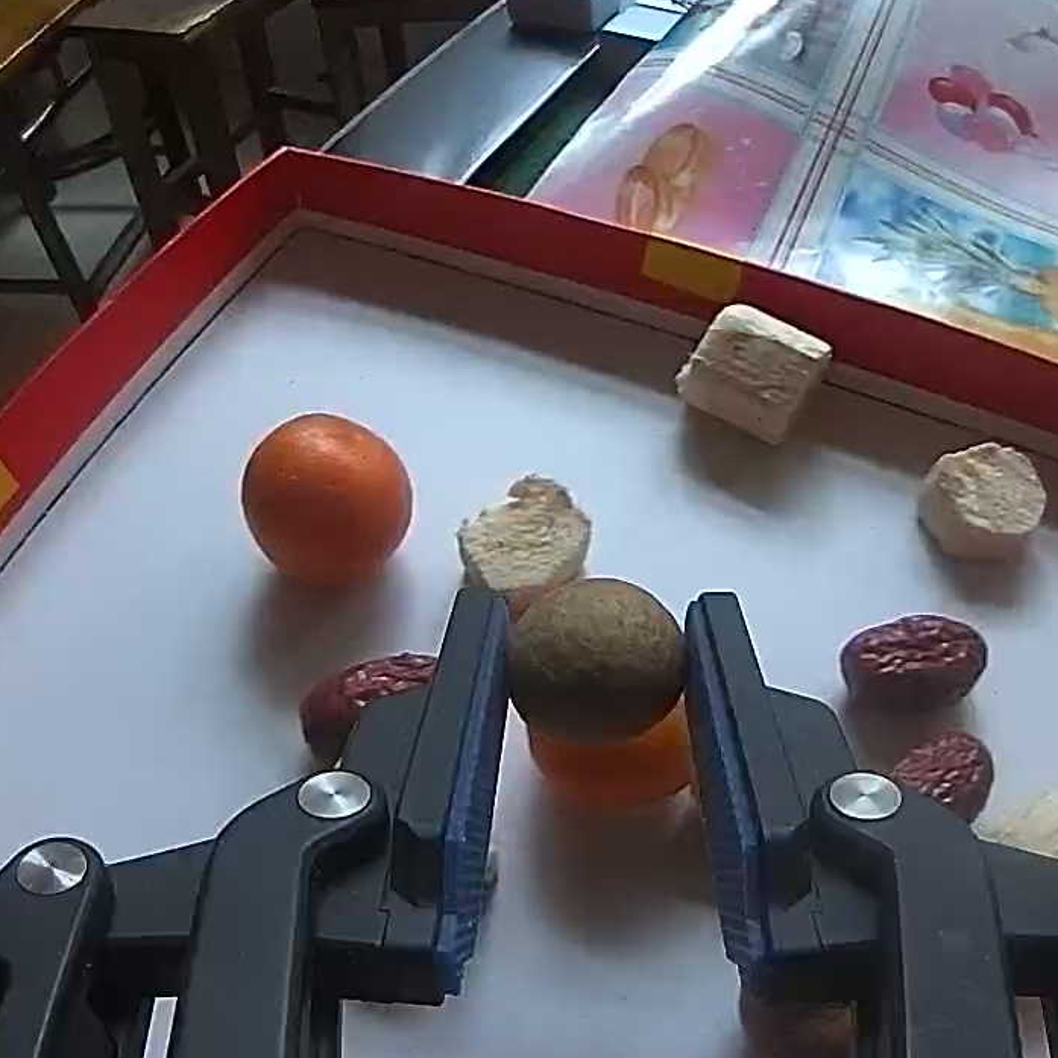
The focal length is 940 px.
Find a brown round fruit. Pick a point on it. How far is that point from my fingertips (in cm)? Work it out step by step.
Where the fingertips would meet: at (589, 646), depth: about 13.1 cm
Brown round fruit: at (598, 653), depth: about 10.9 cm
Ahead = object depth - fingertip depth = 10.9 - 13.1 = -2.2 cm
Right of the fingertips: about 0.1 cm
Down from the fingertips: about -0.5 cm
Distance = sqrt(ahead^2 + right^2 + down^2) = sqrt((-2.2)^2 + 0.1^2 + (-0.5)^2) = 2.3 cm
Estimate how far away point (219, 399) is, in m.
0.225
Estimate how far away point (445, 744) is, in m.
0.086
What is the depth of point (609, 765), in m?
0.140
